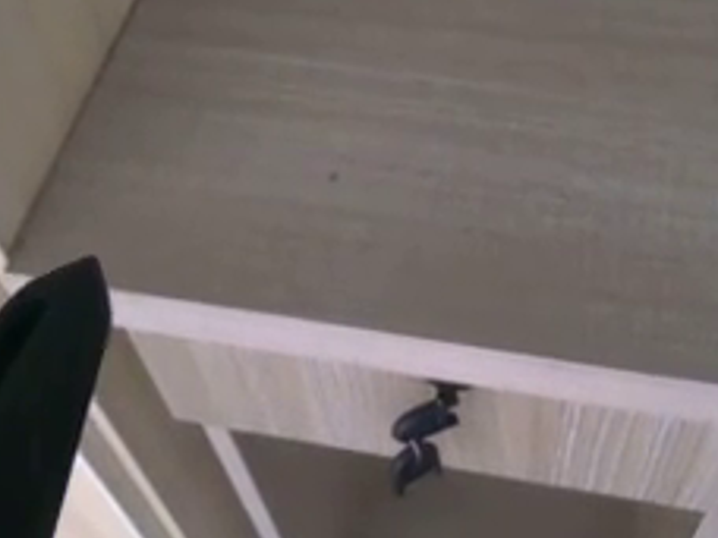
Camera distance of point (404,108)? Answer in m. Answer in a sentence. By my estimate, point (404,108) is 0.445 m from the camera.
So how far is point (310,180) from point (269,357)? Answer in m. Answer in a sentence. The real-world distance between point (310,180) and point (269,357) is approximately 0.080 m.
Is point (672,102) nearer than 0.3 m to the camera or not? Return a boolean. False
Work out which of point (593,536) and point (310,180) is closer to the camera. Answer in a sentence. Of point (593,536) and point (310,180), the camera is closer to point (310,180).
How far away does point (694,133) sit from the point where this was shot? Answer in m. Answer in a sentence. From where the picture was taken, point (694,133) is about 0.428 m away.
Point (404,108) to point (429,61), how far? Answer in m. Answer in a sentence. The direct distance between point (404,108) and point (429,61) works out to 0.030 m.
